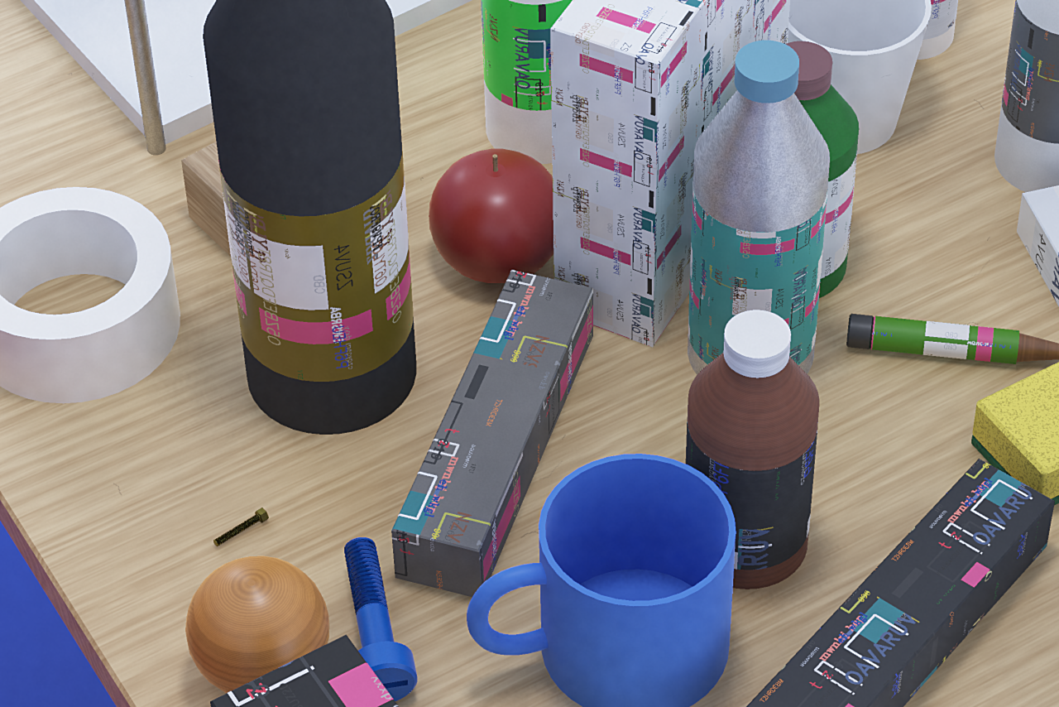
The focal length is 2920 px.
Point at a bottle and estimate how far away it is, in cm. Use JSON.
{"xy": [758, 444], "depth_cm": 133.5}
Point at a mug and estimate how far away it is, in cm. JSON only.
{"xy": [632, 556], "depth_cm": 140.8}
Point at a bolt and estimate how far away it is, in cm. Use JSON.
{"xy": [377, 621], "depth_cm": 137.3}
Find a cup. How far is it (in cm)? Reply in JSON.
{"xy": [869, 71], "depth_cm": 156.0}
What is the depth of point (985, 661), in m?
1.379
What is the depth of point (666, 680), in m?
1.341
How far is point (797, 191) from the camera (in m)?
1.395
